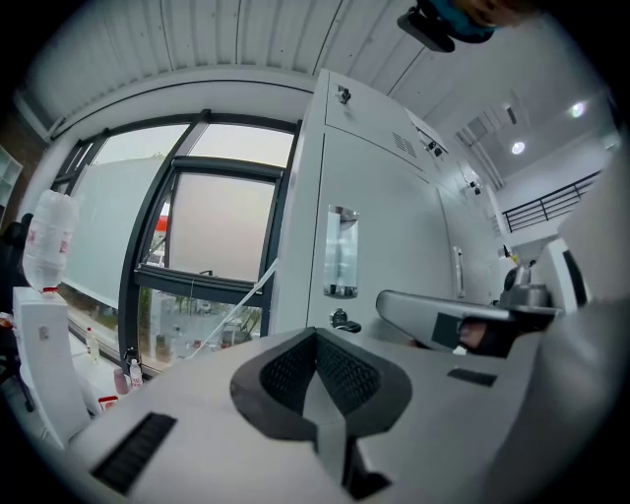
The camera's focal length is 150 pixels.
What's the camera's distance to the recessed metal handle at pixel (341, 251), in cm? Roughly 17 centimeters
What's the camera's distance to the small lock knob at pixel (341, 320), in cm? Roughly 15 centimeters
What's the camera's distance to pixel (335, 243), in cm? Roughly 17 centimeters
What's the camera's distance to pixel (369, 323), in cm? Roughly 16 centimeters
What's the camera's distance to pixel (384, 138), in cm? Roughly 26 centimeters
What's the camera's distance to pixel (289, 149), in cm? Roughly 115 centimeters
